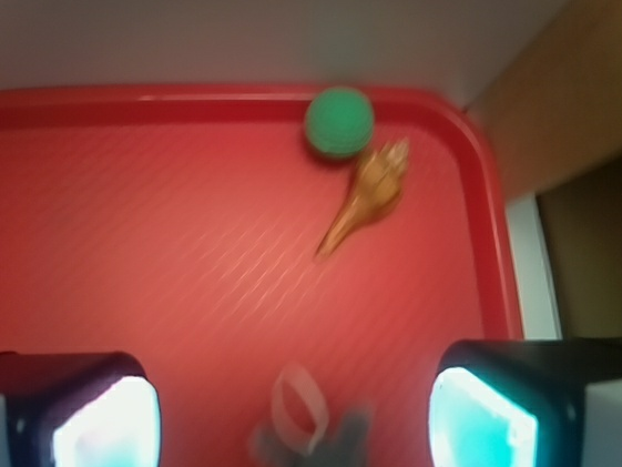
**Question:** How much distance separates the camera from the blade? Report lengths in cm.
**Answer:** I don't see any blade in this image.

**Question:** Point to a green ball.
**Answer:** (338,122)

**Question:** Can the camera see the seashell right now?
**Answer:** Yes

